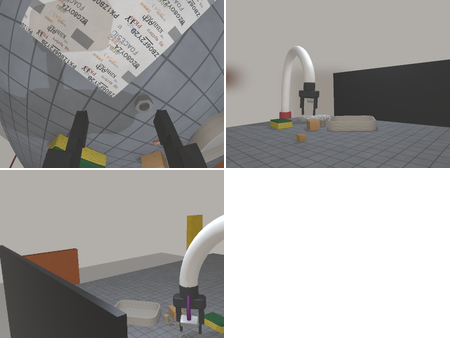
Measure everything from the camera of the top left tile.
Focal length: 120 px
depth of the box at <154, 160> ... 189 millimeters.
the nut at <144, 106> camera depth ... 134 millimeters.
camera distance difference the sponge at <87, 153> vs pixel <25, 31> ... 93 millimeters.
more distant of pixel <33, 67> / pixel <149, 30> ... Pixel <33, 67>.
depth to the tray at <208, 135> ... 135 millimeters.
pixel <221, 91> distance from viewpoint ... 122 millimeters.
